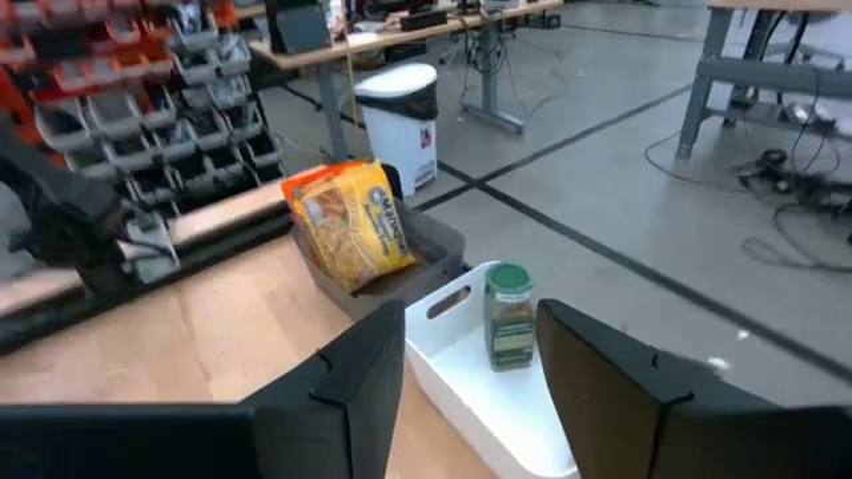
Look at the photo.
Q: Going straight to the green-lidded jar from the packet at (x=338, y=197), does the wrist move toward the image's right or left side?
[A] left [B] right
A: B
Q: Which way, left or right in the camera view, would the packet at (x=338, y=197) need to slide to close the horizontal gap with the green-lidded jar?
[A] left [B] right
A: B
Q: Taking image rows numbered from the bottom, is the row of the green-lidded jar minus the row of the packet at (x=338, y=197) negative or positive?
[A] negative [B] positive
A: A
